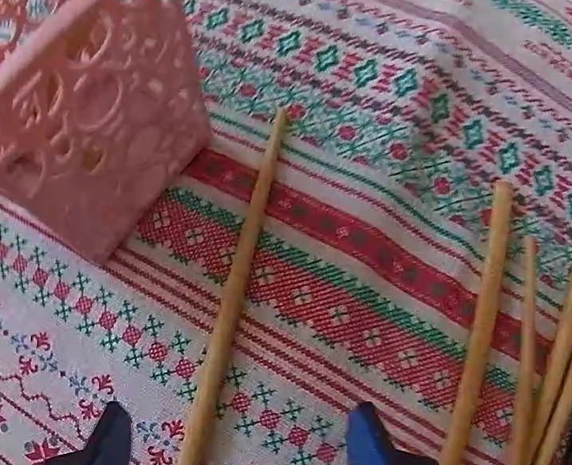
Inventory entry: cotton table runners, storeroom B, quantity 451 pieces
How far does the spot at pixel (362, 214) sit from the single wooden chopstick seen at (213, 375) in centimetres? 8.3 centimetres
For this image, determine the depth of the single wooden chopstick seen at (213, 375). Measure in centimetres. 17.0 centimetres
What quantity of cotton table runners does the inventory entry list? 451 pieces
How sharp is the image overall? Slightly soft and grainy
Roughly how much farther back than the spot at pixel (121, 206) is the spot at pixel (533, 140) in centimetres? 3.5 centimetres
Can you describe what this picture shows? Several slender wooden sticks and a pink openwork container lie on a cloth with red and green patterned bands, with dark gripper tips at the bottom edge.
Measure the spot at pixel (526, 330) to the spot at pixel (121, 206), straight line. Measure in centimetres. 16.2 centimetres
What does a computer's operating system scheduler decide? It decides which process or thread gets to run on the processor and when.
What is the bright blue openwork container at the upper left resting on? The openwork container is pink, not blue, and it rests on a patterned cloth.
